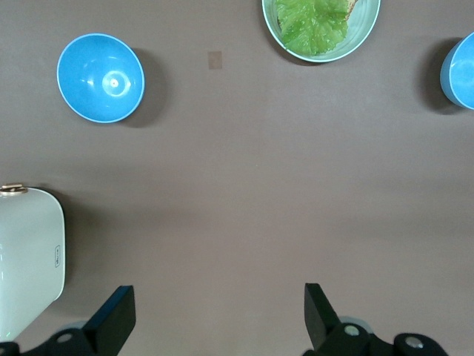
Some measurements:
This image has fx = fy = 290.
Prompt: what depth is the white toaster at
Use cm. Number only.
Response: 44.5

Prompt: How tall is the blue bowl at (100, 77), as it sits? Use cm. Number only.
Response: 5.2

